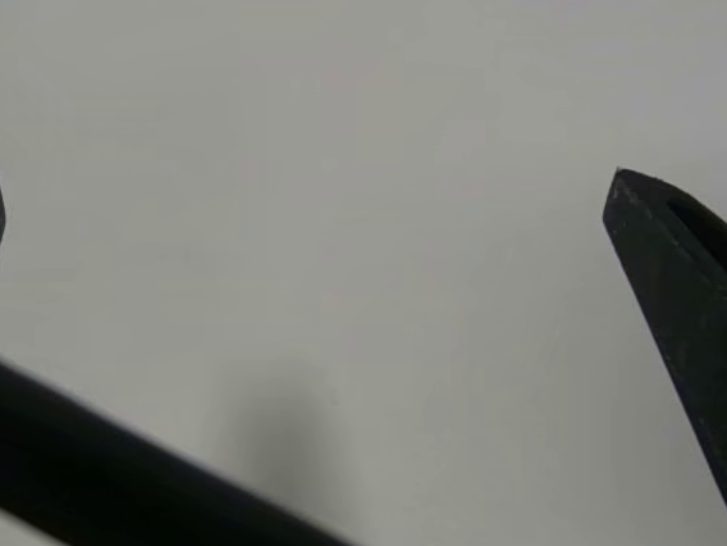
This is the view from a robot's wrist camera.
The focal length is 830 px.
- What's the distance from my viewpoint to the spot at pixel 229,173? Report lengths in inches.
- Around 10.7 in.
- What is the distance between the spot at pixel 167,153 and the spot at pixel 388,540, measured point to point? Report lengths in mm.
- I'd say 146 mm.
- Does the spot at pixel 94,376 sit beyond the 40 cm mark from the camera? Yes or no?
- no
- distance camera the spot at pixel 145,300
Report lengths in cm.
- Close to 24.2 cm.
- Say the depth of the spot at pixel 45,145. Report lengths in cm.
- Approximately 27.6 cm.
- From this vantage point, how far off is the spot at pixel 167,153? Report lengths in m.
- It's about 0.277 m away.
